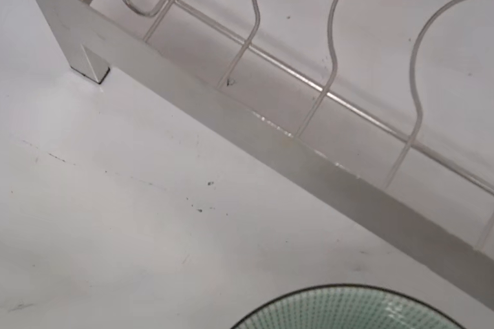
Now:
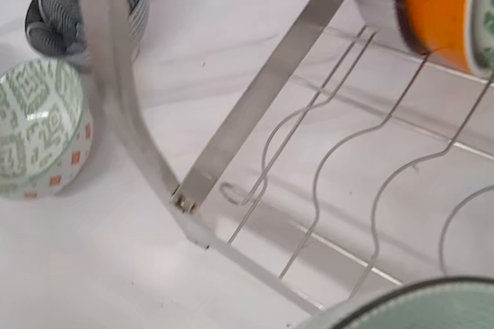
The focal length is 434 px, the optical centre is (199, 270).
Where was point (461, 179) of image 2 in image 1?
out of view
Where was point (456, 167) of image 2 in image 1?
out of view
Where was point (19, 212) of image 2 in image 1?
out of view
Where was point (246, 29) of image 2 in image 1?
out of view
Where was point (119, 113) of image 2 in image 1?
out of view
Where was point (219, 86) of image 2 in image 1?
out of view
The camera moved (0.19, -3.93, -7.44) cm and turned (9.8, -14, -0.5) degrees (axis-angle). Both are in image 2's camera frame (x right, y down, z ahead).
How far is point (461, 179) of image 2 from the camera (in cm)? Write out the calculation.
In image 1: out of view, so can't triangulate
Depth by eye ≈ 26.8 cm
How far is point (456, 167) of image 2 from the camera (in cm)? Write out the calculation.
In image 1: out of view, so can't triangulate
Depth by eye ≈ 27.1 cm
